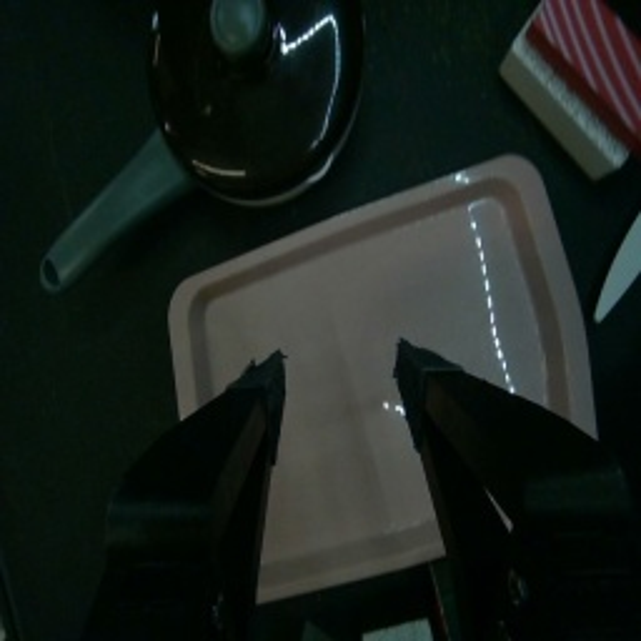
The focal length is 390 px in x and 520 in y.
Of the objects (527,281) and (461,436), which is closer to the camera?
(461,436)

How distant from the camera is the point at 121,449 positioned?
24.4 cm

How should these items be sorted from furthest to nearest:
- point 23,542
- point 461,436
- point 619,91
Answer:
1. point 23,542
2. point 619,91
3. point 461,436

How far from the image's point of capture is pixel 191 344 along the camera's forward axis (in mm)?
232

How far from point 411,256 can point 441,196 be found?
31 millimetres

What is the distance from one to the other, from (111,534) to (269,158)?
141mm

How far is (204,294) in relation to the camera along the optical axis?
23.8cm

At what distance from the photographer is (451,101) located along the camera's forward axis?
23.9cm

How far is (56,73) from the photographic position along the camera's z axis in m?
0.26

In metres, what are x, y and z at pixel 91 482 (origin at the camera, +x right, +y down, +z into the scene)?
(-0.145, 0.077, 0.245)

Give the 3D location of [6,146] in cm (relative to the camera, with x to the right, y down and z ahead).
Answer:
(-21.3, -8.7, 26.2)

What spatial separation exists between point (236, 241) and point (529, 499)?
8.09 inches

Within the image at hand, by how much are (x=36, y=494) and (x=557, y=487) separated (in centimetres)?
29.2

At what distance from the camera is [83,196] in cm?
25.5

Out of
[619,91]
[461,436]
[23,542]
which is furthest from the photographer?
[23,542]

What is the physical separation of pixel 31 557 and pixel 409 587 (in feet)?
0.77

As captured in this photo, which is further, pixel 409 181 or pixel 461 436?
pixel 409 181

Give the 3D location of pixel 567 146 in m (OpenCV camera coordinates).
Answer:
(0.142, -0.075, 0.225)

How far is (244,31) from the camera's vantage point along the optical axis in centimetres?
16.0

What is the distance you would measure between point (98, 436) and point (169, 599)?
0.21 metres

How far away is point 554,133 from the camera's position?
0.23 metres

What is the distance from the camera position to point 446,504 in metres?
0.11
